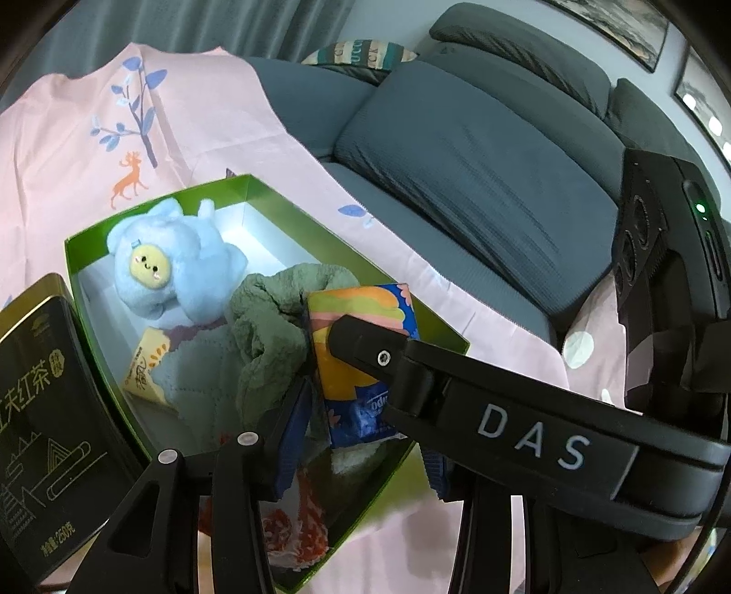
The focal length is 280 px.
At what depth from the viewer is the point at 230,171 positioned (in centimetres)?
31.2

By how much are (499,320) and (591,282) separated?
27.7 centimetres

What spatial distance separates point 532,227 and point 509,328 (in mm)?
228

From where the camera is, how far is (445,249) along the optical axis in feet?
1.614

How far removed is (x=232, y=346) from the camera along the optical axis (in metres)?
0.149

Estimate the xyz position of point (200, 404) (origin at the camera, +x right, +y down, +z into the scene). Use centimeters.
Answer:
(-8.8, 4.9, 12.9)

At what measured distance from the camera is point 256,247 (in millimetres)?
282

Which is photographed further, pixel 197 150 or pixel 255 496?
pixel 197 150

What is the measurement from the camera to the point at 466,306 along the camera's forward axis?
1.231 feet

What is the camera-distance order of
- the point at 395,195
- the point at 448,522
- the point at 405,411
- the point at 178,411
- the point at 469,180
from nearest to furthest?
the point at 405,411
the point at 178,411
the point at 448,522
the point at 469,180
the point at 395,195

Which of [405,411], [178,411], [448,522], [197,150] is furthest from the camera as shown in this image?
[197,150]

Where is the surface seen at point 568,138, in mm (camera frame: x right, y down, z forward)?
(493, -420, 442)

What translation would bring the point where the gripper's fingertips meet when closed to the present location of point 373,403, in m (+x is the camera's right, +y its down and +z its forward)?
(0.004, 0.002, -0.020)

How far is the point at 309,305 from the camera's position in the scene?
4.59 inches

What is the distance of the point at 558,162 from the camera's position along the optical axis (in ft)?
1.434

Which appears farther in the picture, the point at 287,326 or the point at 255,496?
the point at 287,326

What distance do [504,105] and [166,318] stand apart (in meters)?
0.745

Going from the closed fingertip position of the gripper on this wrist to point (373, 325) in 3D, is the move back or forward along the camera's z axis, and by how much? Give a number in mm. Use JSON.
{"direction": "back", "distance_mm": 32}

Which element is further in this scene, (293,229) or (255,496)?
(293,229)

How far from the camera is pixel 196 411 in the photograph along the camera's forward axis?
0.127 meters

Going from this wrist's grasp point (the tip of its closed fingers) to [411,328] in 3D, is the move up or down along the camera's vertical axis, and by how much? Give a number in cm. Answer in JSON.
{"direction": "up", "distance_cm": 2.8}

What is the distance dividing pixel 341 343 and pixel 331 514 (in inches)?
3.65

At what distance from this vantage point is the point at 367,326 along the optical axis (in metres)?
0.100

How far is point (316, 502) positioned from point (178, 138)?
0.418 meters

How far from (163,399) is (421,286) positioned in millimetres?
318

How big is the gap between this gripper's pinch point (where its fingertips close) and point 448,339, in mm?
103

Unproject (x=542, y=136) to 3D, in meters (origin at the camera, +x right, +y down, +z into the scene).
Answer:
(0.411, -0.403, 0.450)
